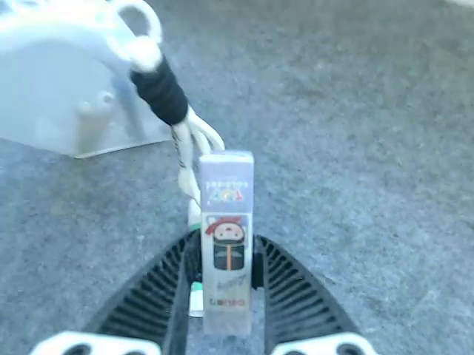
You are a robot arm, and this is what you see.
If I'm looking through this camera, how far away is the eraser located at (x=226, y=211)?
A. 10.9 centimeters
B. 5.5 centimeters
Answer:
A. 10.9 centimeters
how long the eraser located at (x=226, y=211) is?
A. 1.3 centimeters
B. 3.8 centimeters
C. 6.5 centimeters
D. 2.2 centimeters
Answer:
C. 6.5 centimeters
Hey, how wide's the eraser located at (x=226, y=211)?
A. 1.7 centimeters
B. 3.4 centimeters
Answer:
A. 1.7 centimeters
